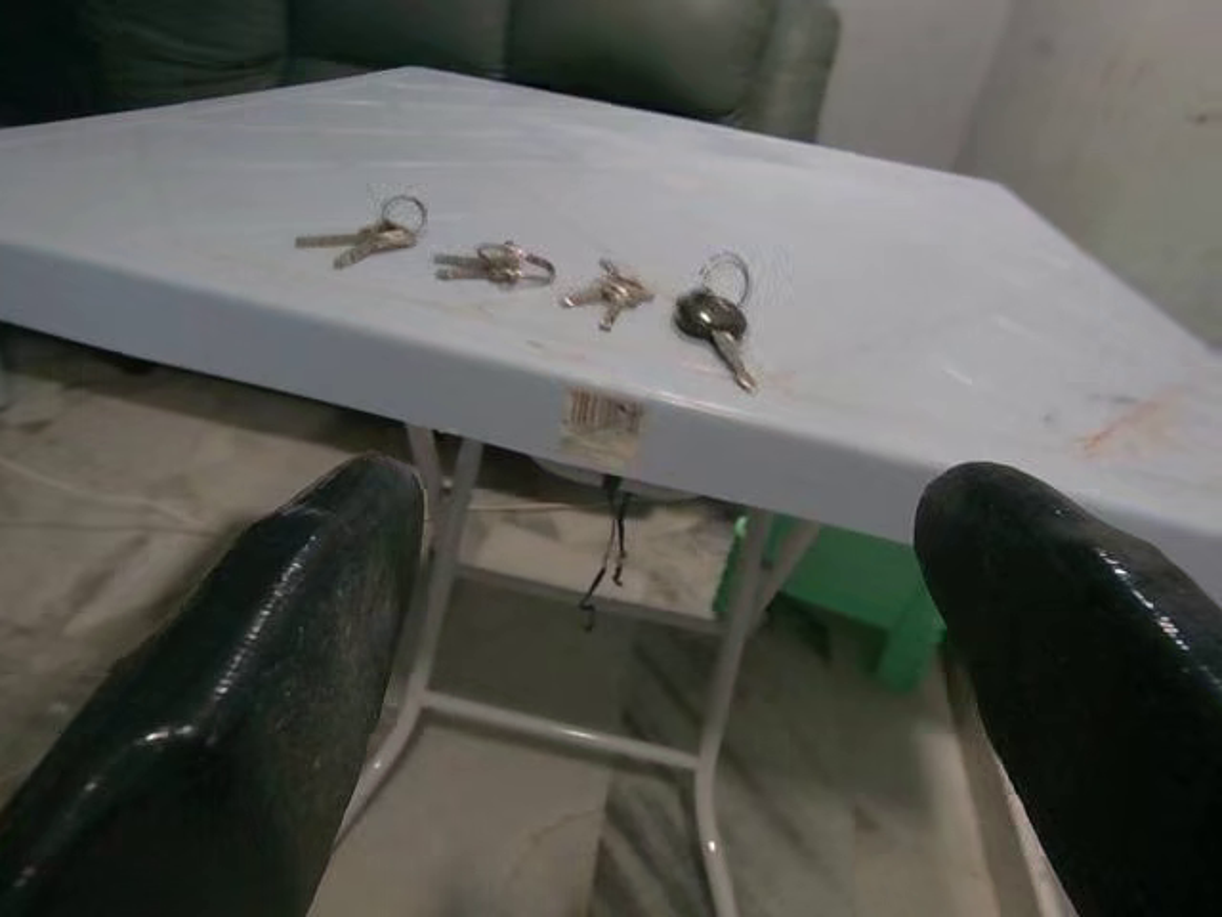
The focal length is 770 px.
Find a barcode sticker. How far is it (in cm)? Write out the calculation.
Position in the image: (600, 430)
Edges: (564, 422), (638, 440)
Size in the image = √((638 - 564)² + (440 - 422)²) = 76 px
Physical size ≈ 3.1 cm
Distance = focal length · physical size / size in the image = 770 · 3.1 / 76 = 31.4 cm
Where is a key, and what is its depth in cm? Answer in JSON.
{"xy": [707, 316], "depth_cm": 36.2}
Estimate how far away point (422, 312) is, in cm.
33.4
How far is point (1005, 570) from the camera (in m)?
0.083
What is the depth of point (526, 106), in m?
0.812
